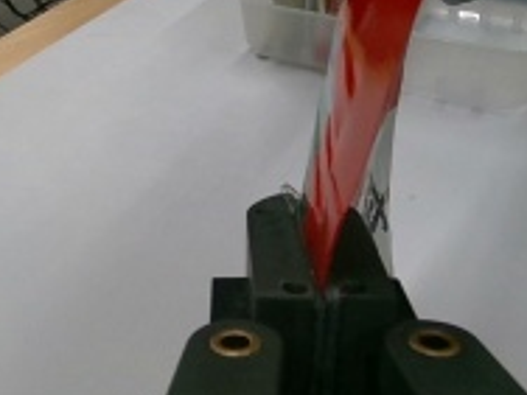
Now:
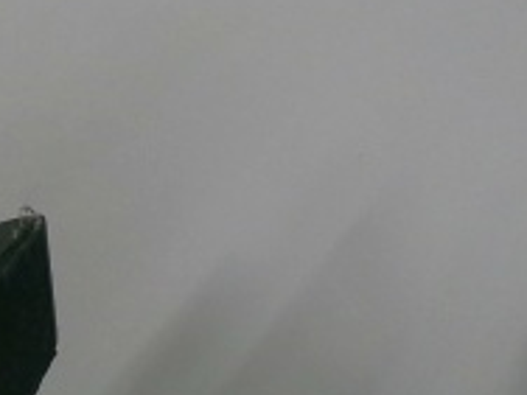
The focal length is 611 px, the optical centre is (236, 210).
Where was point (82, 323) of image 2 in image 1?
out of view
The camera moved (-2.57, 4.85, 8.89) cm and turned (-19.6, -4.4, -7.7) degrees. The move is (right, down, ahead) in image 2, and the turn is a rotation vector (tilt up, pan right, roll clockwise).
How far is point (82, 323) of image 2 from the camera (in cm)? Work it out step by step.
In image 1: out of view, so can't triangulate
Depth ~ 14.1 cm
